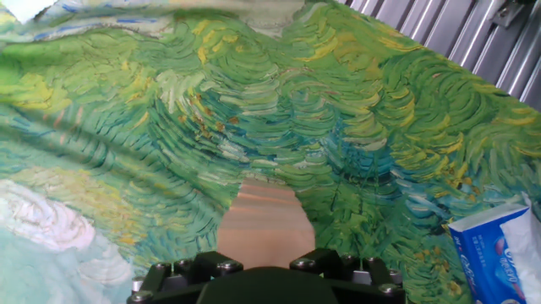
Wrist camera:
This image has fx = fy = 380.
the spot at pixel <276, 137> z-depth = 20.8 inches.
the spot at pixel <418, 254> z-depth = 20.9 inches.
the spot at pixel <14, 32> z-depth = 20.2 inches.
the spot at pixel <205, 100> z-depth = 20.7 inches.
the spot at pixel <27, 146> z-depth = 20.2 inches.
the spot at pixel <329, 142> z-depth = 20.9 inches.
